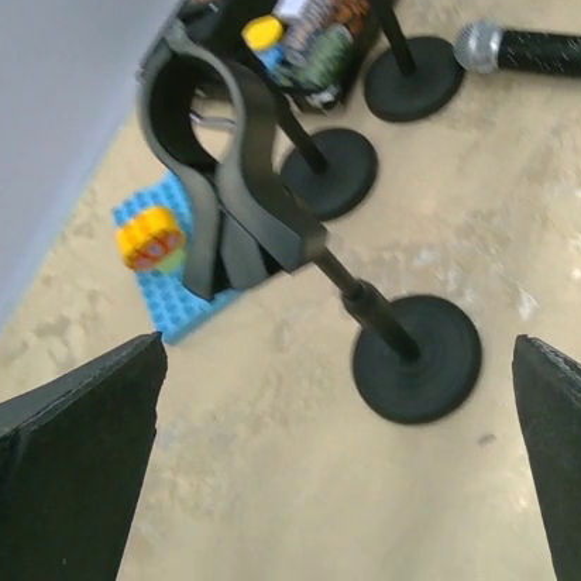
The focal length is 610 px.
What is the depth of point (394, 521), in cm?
45.7
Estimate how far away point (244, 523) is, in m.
0.494
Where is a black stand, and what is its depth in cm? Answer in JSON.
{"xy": [416, 349], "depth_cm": 48.8}
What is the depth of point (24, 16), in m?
0.681
